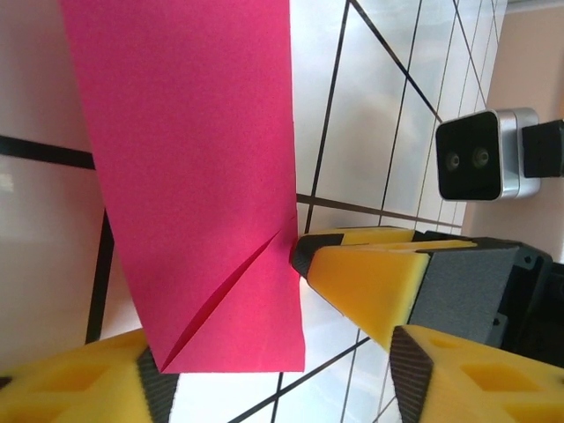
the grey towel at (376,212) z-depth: Can't see any grey towel.
the paper at (204,176) range from camera: 87 millimetres.
